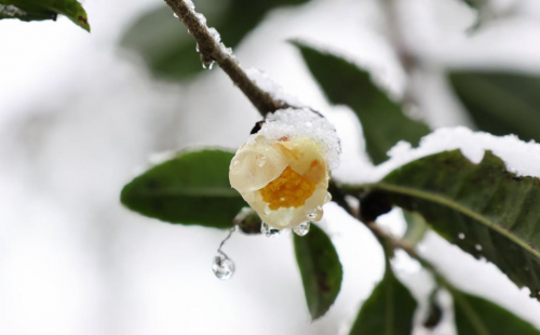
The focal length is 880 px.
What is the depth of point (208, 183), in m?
0.202
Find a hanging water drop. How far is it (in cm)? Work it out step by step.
Pixel: (224, 260)
Endpoints: (221, 279), (232, 227)
Span in pixels = √((232 − 221)² + (279 − 227)²) = 53 px
Real span ≈ 1.1 cm
Distance = focal length × real span ÷ span in pixels = 880 × 1.1 ÷ 53 = 18.3 cm
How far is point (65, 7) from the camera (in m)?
0.171
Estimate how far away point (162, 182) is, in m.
0.200
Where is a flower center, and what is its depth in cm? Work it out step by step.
Pixel: (287, 190)
Endpoints: (262, 198), (314, 183)
Span in pixels = √((314 − 262)² + (198 − 183)²) = 54 px
Real span ≈ 1.0 cm
Distance = focal length × real span ÷ span in pixels = 880 × 1.0 ÷ 54 = 16.3 cm
